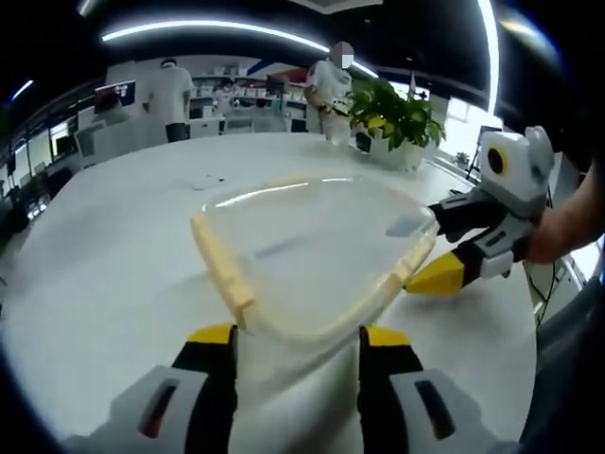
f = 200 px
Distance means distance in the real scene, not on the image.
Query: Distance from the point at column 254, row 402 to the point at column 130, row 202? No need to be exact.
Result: About 13 in, straight-line.
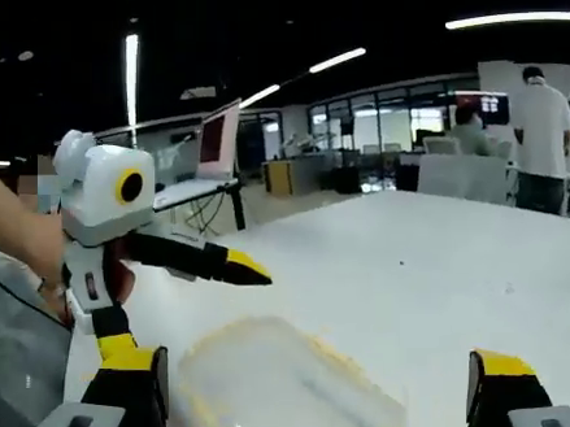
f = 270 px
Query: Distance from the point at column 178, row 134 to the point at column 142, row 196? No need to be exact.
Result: About 246 in, straight-line.
